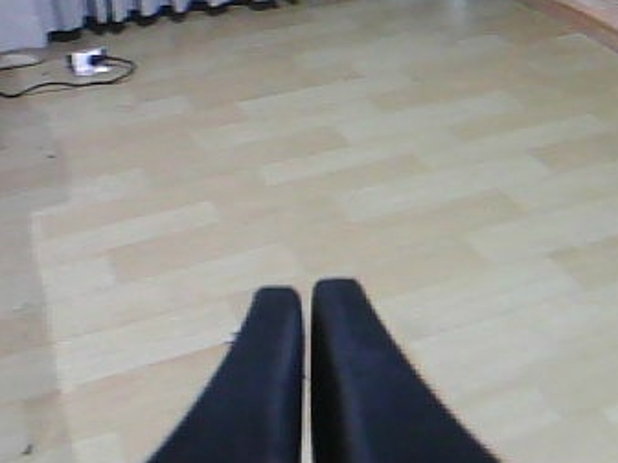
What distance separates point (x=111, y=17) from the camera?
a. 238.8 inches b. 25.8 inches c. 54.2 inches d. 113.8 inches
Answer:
d. 113.8 inches
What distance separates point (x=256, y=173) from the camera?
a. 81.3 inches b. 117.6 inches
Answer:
a. 81.3 inches
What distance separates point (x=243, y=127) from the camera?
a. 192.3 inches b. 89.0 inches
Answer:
b. 89.0 inches
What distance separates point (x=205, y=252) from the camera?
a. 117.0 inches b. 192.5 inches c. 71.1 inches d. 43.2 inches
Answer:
c. 71.1 inches
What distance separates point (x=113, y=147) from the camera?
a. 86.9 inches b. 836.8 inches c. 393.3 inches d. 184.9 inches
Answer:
a. 86.9 inches
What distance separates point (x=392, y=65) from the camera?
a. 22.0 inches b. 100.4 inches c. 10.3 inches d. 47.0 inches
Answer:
b. 100.4 inches
